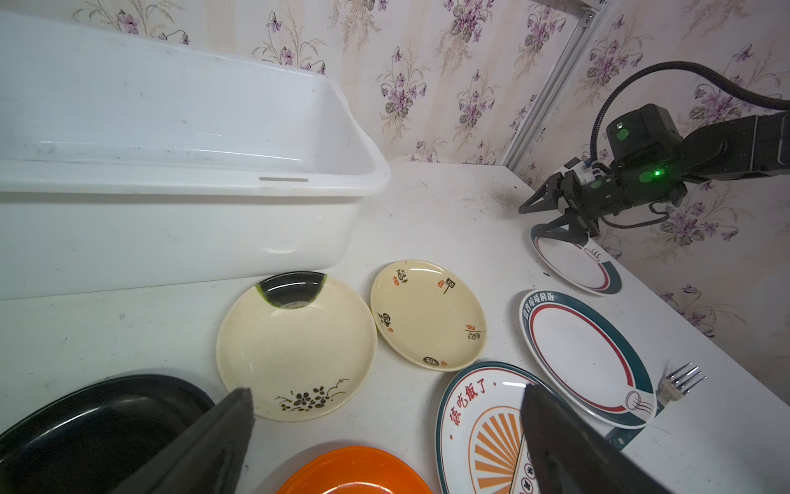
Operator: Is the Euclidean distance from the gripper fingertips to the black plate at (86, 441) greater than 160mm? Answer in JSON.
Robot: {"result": true}
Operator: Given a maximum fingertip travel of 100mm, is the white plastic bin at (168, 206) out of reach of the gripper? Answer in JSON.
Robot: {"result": true}
